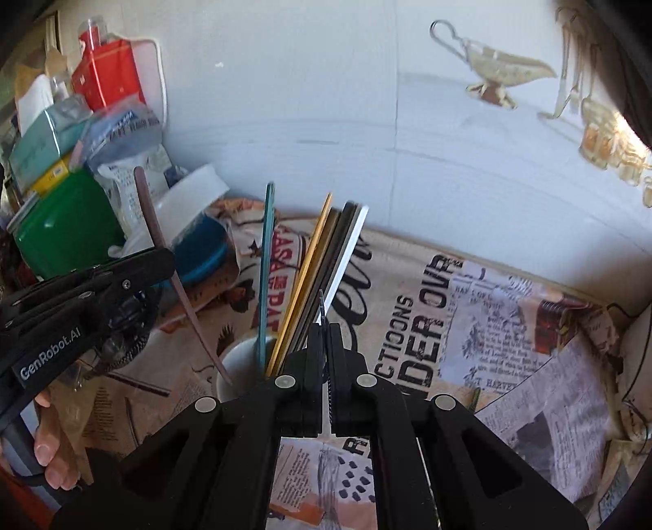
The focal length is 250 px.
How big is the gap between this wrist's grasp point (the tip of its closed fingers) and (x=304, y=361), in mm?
40

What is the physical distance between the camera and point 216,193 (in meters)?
0.292

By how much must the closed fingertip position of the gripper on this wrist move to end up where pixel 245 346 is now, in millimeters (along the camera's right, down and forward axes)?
(-65, 31, 77)

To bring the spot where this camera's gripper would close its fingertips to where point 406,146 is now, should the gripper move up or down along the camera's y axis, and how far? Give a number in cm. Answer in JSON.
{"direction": "up", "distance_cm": 17.0}

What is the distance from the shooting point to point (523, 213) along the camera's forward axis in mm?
223

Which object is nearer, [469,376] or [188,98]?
[469,376]

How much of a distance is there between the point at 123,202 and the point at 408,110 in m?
0.344

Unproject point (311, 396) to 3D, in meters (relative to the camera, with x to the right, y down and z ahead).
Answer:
(-0.002, 0.040, 0.072)

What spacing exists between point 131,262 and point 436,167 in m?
0.288

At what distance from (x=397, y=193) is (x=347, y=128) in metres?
0.100

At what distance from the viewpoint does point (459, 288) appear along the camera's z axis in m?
0.322

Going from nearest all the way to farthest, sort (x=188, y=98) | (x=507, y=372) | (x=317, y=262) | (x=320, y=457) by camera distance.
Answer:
(x=317, y=262) < (x=320, y=457) < (x=507, y=372) < (x=188, y=98)

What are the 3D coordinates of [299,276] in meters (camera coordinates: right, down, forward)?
(-0.013, 0.005, 0.178)

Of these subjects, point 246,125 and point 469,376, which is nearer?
point 469,376

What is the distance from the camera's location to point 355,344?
0.948 ft

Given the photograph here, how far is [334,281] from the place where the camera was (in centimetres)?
16.1

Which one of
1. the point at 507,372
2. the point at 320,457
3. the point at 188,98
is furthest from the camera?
the point at 188,98

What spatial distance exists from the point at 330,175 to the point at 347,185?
2.5 centimetres

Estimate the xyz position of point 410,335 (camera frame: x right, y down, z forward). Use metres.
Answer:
(0.112, 0.082, 0.288)

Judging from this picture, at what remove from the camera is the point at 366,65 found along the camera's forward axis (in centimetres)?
18.7

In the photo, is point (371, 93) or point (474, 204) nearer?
point (371, 93)

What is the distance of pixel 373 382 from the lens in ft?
0.248

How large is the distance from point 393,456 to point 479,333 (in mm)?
301

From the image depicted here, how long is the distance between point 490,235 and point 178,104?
0.497 m

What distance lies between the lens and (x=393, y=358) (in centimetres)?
27.2

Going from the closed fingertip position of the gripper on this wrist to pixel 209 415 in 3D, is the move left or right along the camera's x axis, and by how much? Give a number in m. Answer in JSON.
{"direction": "left", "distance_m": 0.033}

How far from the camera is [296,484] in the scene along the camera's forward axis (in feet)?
0.614
